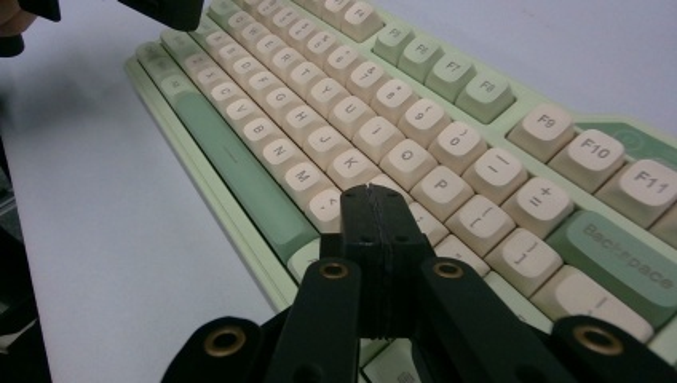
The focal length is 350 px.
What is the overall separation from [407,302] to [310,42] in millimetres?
161

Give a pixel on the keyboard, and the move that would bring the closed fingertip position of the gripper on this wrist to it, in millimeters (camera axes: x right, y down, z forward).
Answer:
(336, 104), offset (-9, -52, 58)

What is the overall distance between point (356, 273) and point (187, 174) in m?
0.153

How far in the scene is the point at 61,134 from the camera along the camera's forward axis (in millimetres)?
234

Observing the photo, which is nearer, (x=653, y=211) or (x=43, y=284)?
(x=653, y=211)

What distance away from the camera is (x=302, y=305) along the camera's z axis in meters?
0.061

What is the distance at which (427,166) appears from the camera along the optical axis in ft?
0.464

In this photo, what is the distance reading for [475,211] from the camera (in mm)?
127

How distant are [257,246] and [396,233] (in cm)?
7.1

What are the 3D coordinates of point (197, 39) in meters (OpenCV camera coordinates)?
(-0.091, -0.100, 0.224)

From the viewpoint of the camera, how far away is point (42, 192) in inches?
8.25

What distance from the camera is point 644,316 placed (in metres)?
0.102

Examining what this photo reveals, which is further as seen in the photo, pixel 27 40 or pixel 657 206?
pixel 27 40

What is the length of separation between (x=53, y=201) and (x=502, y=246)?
0.241 m

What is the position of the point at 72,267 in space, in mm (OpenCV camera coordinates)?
(-137, 39, 178)

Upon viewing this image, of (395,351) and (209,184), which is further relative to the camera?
(209,184)

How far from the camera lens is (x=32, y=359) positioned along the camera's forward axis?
0.252 metres

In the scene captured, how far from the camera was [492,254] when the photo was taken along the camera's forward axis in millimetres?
121
